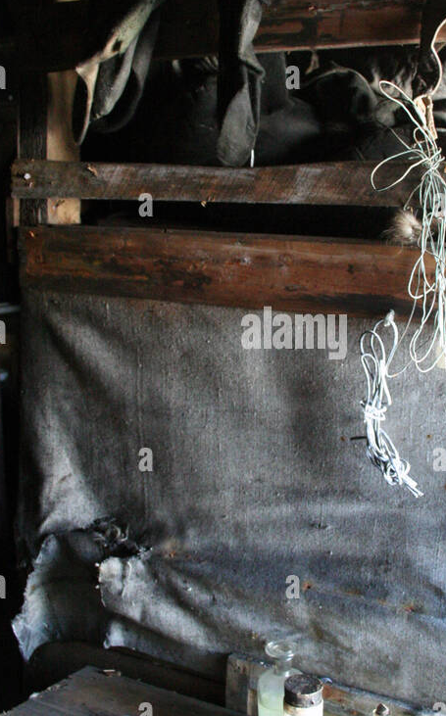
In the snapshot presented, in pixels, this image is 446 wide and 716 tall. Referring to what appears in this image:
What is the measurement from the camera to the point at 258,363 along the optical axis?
9.02 feet

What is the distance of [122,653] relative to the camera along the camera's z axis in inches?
124

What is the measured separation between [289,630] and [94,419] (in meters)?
0.92

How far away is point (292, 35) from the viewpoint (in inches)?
103

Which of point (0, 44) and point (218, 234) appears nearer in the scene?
point (218, 234)

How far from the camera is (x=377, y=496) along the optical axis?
259cm

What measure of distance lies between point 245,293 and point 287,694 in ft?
3.49

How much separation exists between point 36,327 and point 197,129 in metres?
0.82

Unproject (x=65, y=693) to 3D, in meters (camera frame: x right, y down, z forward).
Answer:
(-0.47, 1.00, 2.97)

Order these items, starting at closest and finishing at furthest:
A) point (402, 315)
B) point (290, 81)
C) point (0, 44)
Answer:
point (402, 315), point (290, 81), point (0, 44)

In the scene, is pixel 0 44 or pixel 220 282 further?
pixel 0 44

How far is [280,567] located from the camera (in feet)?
9.08

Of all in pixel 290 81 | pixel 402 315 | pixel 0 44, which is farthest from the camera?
pixel 0 44

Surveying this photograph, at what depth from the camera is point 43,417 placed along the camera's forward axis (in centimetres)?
325

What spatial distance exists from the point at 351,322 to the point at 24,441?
4.27 feet

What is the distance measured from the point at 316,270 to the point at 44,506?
1266 millimetres

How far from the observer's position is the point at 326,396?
8.64 feet

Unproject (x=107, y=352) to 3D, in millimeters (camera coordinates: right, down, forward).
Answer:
(-355, -17, 3083)

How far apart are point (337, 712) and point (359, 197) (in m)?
1.38

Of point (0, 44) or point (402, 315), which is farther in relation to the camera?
point (0, 44)

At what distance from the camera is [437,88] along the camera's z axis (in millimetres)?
2508

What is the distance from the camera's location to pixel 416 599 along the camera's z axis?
8.33ft

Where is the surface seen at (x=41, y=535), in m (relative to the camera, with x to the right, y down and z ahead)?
(-0.59, 0.58, 3.25)
